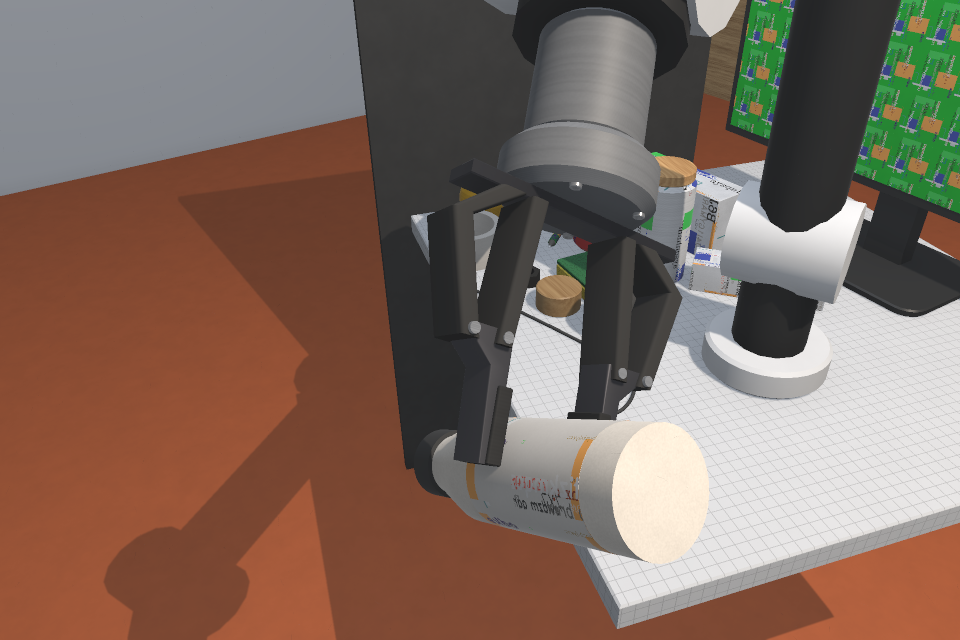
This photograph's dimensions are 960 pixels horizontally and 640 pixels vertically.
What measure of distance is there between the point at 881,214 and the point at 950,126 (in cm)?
14.7

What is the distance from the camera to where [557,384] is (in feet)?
2.625

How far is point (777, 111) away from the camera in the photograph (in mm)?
658

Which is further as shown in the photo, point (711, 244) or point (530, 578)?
point (530, 578)

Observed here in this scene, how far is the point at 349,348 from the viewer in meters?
2.258

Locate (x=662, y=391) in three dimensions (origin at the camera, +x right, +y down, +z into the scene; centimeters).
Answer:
(19.4, 7.6, 78.6)

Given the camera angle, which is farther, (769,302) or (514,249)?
(769,302)

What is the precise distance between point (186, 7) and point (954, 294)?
3351 mm

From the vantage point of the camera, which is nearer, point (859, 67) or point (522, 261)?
point (522, 261)

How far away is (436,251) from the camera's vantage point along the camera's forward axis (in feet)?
0.906

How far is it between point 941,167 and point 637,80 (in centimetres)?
75.2

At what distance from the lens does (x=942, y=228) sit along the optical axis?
2807 mm

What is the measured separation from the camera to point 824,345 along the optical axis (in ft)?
2.587

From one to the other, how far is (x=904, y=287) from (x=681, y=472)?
2.750 ft

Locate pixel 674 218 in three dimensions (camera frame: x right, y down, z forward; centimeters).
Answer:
(23.6, -12.3, 89.8)

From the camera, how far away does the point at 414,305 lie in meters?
1.579

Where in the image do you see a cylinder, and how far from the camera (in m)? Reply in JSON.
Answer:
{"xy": [558, 296], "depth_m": 0.892}

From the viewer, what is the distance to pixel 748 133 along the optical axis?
1111 mm
